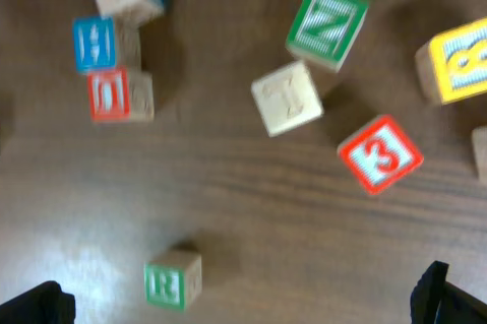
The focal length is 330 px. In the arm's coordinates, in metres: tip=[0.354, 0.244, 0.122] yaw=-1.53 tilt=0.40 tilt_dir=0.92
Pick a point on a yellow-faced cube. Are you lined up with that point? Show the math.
Yellow-faced cube: at (469, 59)
Where the gripper would land: (287, 202)
Error right in the picture ~ 0.082 m
Error up in the picture ~ 0.080 m
Picture right, in the arm's axes = (cos(yaw), sin(yaw)) = (cos(-1.53), sin(-1.53)) = (0.041, -0.999)
Picture up, in the arm's axes = (-sin(yaw), cos(yaw)) = (0.999, 0.041)
Move = error right * picture right + error up * picture up = 0.082 * (0.041, -0.999) + 0.080 * (0.999, 0.041) = (0.083, -0.079) m
Goal = tip + move = (0.354, 0.244) + (0.083, -0.079) = (0.437, 0.165) m
Distance to move = sqrt(0.083**2 + (-0.079)**2) = 0.115 m
Lined up (within 0.02 m)? 0.115 >= 0.02, so no
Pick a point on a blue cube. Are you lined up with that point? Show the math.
Blue cube: at (108, 41)
Where the gripper would land: (287, 202)
Error right in the picture ~ -0.109 m
Error up in the picture ~ 0.100 m
Picture right, in the arm's axes = (cos(yaw), sin(yaw)) = (cos(-1.53), sin(-1.53)) = (0.041, -0.999)
Picture up, in the arm's axes = (-sin(yaw), cos(yaw)) = (0.999, 0.041)
Move = error right * picture right + error up * picture up = -0.109 * (0.041, -0.999) + 0.100 * (0.999, 0.041) = (0.095, 0.113) m
Goal = tip + move = (0.354, 0.244) + (0.095, 0.113) = (0.449, 0.357) m
Distance to move = sqrt(0.095**2 + 0.113**2) = 0.148 m
Lined up (within 0.02 m)? 0.148 >= 0.02, so no
